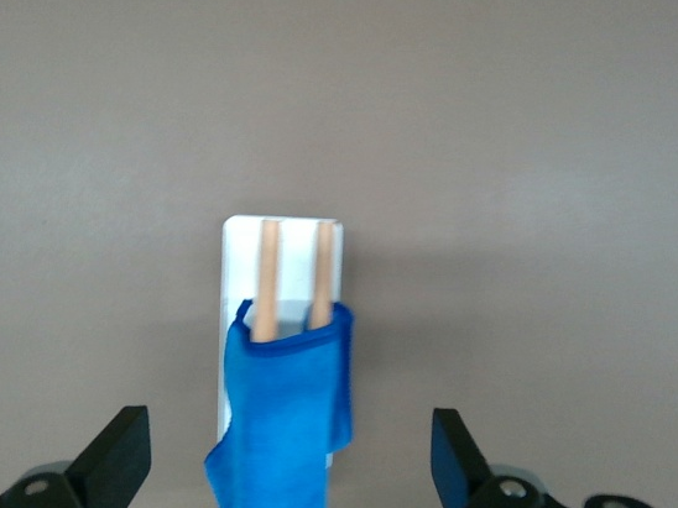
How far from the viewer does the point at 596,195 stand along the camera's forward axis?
19.81 inches

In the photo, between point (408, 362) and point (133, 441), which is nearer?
point (133, 441)

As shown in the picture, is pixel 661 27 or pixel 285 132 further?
pixel 661 27

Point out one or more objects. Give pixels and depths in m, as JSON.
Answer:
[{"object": "towel", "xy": [287, 431], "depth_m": 0.327}]

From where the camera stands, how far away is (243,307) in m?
0.37

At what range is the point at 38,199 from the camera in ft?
1.34

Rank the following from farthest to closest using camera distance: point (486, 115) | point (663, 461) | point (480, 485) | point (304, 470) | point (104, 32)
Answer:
point (663, 461) → point (486, 115) → point (104, 32) → point (304, 470) → point (480, 485)

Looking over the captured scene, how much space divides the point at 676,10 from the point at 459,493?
23.28 inches

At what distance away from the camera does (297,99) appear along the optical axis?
444 mm

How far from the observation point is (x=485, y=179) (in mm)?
480

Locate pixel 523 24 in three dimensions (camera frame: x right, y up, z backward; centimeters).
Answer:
(18.3, 22.8, -47.9)

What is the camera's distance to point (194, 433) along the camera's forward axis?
44.3 centimetres

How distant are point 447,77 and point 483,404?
1.079ft

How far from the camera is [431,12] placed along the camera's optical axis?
1.517ft

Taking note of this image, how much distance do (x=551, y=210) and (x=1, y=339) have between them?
1.754 ft

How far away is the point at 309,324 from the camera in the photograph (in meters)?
0.36

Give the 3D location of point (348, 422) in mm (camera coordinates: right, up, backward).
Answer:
(8, -157, -445)

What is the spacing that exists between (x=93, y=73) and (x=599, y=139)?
1.618ft
